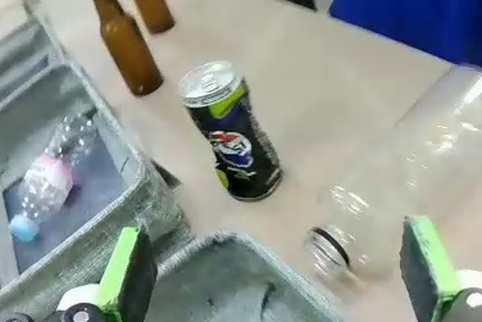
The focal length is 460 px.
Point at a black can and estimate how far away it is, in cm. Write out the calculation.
Pixel: (231, 130)
Edge pixels: (201, 65), (265, 196)
Size in pixels = √((265 − 201)² + (196 − 65)²) = 146 px
True size ≈ 14.0 cm
Depth = focal length × true size / size in pixels = 460 × 14.0 / 146 = 44.1 cm
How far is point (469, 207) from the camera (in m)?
0.38
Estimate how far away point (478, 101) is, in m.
0.41
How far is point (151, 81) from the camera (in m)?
0.65
